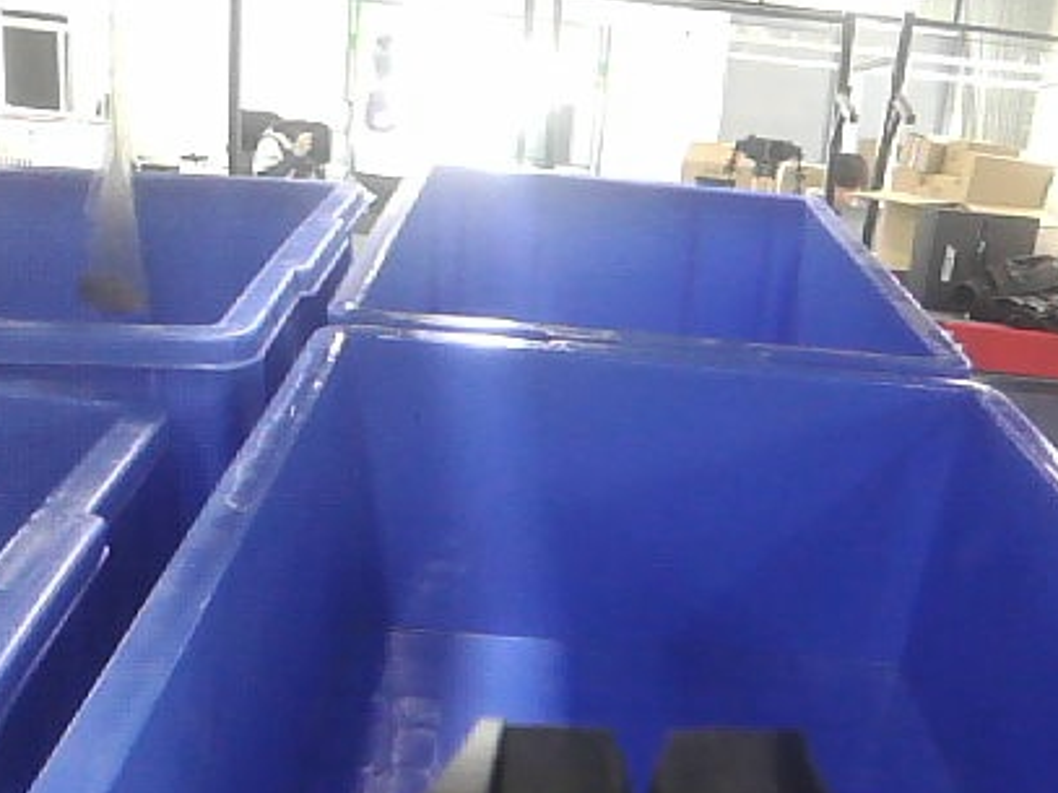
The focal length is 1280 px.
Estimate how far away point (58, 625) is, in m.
0.393
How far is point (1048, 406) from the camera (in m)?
1.197
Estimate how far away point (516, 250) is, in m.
1.066
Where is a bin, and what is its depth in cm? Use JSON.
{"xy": [547, 253], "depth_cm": 106.8}
